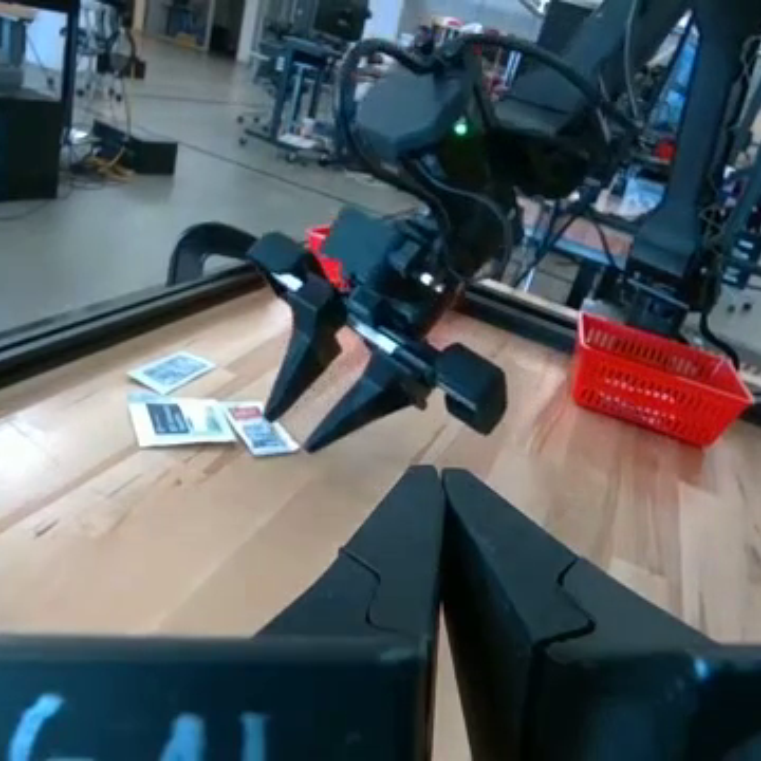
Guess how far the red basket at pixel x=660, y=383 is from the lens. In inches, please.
Close to 22.5 in.
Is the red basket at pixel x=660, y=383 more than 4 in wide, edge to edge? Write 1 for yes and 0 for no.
1
